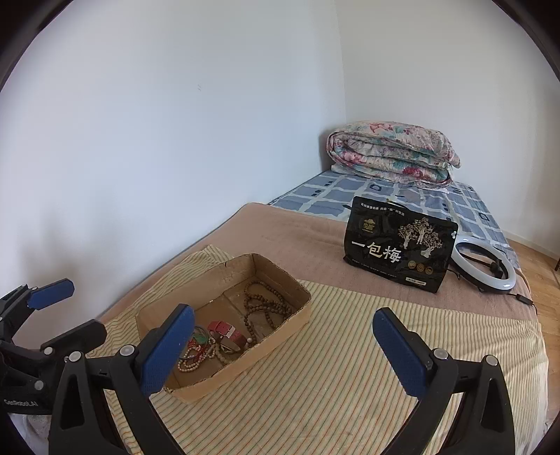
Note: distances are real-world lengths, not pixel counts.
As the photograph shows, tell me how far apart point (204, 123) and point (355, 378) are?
0.663 meters

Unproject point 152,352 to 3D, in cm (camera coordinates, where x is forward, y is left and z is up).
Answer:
(6.6, 5.1, -4.3)

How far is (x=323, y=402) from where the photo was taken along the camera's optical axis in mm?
226

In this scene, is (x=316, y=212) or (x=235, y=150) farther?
(x=316, y=212)

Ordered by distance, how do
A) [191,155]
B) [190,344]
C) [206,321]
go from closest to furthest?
[190,344] < [206,321] < [191,155]

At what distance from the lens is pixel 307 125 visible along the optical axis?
0.945m

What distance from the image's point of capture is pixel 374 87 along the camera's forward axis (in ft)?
3.698

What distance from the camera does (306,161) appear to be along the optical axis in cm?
103.8

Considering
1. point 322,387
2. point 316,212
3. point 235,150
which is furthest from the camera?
point 316,212

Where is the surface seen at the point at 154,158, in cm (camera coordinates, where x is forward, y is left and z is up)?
(42.0, 30.2, 20.2)

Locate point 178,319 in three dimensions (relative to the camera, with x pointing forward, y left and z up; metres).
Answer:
(0.091, 0.050, -0.037)

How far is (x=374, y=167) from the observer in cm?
102.3

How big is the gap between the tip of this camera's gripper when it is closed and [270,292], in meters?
0.283

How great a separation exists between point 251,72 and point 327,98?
679 mm

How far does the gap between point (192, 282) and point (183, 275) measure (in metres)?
0.119

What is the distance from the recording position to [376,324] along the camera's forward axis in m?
0.100

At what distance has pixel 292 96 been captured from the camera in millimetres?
783

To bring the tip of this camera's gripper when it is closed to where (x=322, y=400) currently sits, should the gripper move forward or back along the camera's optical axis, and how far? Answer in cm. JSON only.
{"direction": "forward", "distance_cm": 9.9}

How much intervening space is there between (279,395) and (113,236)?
462 millimetres

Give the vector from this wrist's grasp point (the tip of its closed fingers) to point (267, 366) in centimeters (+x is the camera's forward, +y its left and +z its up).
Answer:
(15.4, 2.2, -14.6)

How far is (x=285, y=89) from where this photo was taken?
0.730 metres

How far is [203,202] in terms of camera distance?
0.590 metres

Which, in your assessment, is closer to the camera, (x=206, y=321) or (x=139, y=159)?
(x=206, y=321)

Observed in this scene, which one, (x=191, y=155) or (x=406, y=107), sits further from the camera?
(x=406, y=107)

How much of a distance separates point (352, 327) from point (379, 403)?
0.141 metres

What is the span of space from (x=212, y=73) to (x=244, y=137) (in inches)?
9.73

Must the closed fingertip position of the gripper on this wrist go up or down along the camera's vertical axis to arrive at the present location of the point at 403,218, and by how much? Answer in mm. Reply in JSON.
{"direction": "up", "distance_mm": 85}
